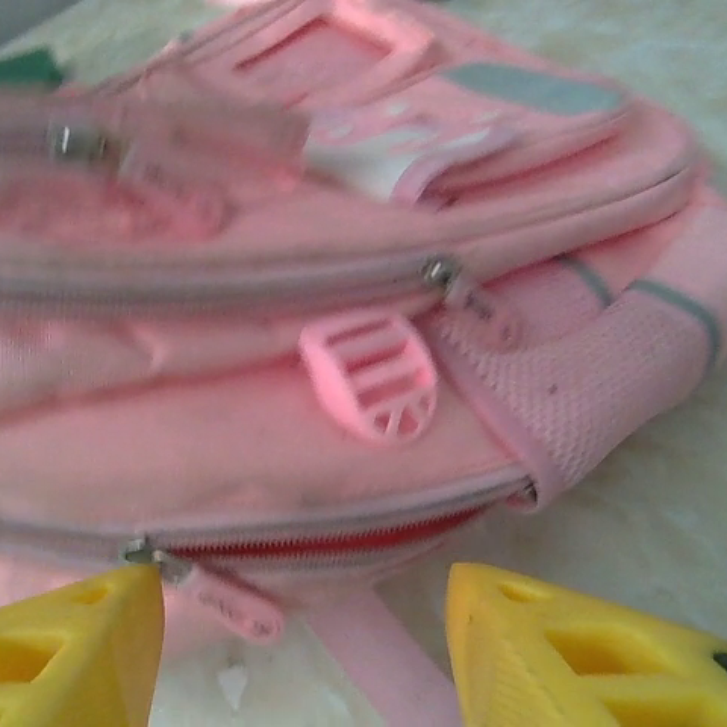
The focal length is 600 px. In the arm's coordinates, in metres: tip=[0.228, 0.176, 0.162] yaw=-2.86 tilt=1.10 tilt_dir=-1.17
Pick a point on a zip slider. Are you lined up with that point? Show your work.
Zip slider: pixel (232, 602)
Going straight down, the gripper lands at: (396, 710)
Gap right in the image ≈ -0.031 m
Gap up in the image ≈ 0.016 m
Image right, in the arm's axes = (cos(yaw), sin(yaw)) = (cos(-2.86), sin(-2.86)) = (-0.961, -0.278)
Image up, in the arm's axes = (-sin(yaw), cos(yaw)) = (0.278, -0.961)
Move = gap right * image right + gap up * image up = -0.031 * (-0.961, -0.278) + 0.016 * (0.278, -0.961) = (0.034, -0.007) m
New position = tip + move = (0.228, 0.176) + (0.034, -0.007) = (0.262, 0.169) m
Distance to move = sqrt(0.034^2 + (-0.007)^2) = 0.035 m
Lined up (within 0.02 m)? 0.035 >= 0.02, so no
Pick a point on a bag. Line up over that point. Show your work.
Bag: pixel (309, 291)
Going straight down, the gripper lands at: (396, 710)
Gap right in the image ≈ -0.003 m
Gap up in the image ≈ 0.087 m
Image right, in the arm's axes = (cos(yaw), sin(yaw)) = (cos(-2.86), sin(-2.86)) = (-0.961, -0.278)
Image up, in the arm's axes = (-sin(yaw), cos(yaw)) = (0.278, -0.961)
Move = gap right * image right + gap up * image up = -0.003 * (-0.961, -0.278) + 0.087 * (0.278, -0.961) = (0.027, -0.083) m
New position = tip + move = (0.228, 0.176) + (0.027, -0.083) = (0.255, 0.093) m
Distance to move = sqrt(0.027^2 + (-0.083)^2) = 0.087 m
Lined up already (within 0.02 m)? 0.087 >= 0.02, so no
